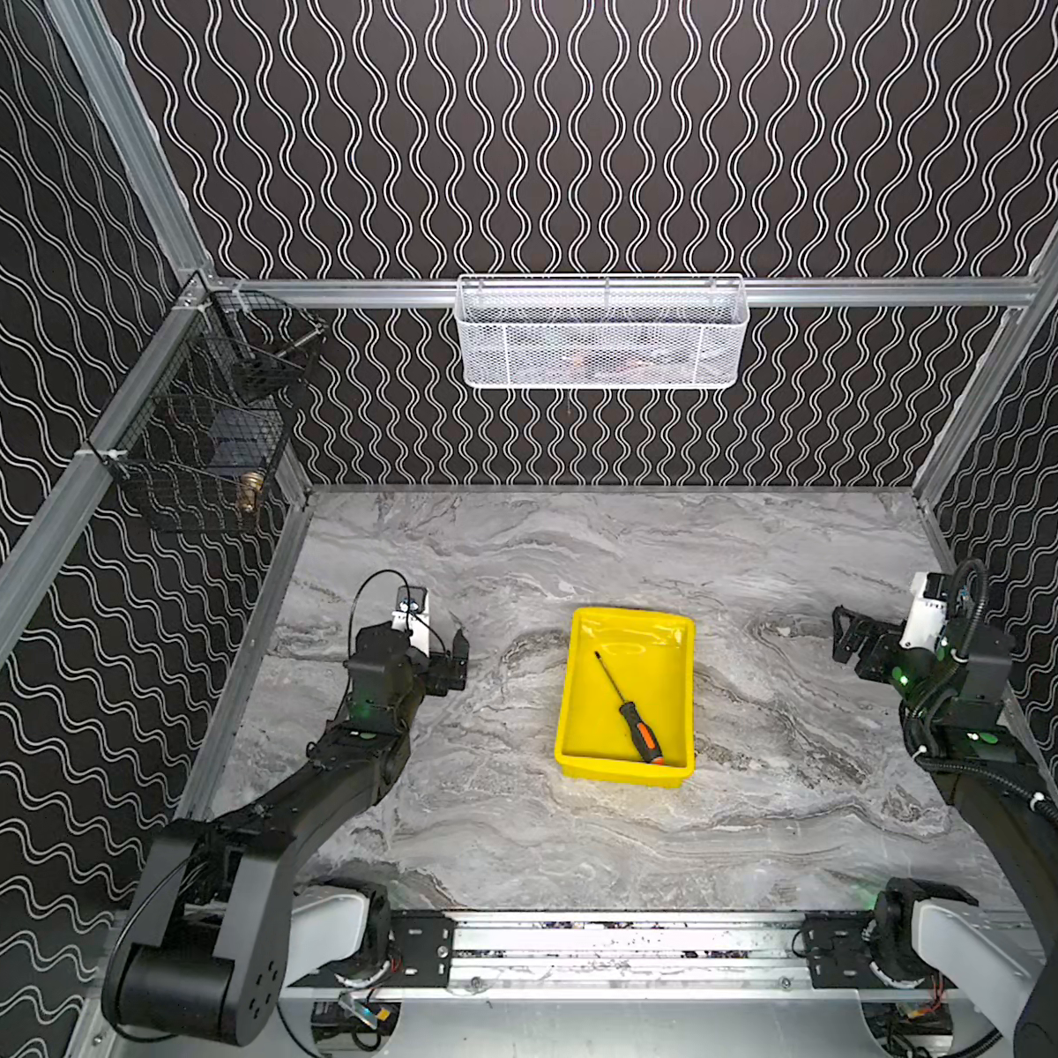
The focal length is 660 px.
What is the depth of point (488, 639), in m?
1.03
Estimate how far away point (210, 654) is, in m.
0.98
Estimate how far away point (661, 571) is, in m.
1.11
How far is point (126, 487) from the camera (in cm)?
73.9
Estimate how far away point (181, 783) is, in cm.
92.6
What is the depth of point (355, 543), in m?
1.16
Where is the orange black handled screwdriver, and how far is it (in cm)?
(645, 738), 89.3 cm
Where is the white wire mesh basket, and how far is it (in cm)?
(626, 332), 61.5 cm
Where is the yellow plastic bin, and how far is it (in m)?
(651, 658), 1.007 m
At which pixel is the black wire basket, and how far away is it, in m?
(201, 449), 0.954 m
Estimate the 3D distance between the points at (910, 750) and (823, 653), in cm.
38.3
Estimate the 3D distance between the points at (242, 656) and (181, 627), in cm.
16.4
